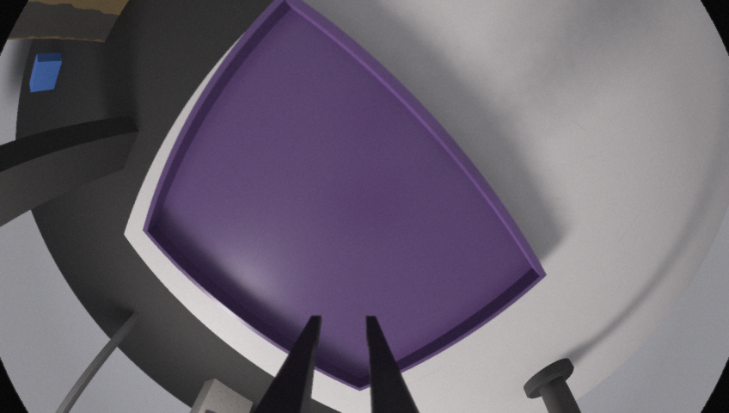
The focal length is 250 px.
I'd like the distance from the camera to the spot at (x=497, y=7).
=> Estimated at 4 inches.
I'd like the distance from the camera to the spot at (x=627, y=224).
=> Estimated at 6 inches.
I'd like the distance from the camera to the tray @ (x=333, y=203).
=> Estimated at 6 inches.
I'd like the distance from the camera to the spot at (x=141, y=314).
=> Estimated at 55 inches.
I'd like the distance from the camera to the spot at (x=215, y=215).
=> Estimated at 6 inches.
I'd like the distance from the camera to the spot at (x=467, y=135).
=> Estimated at 6 inches.
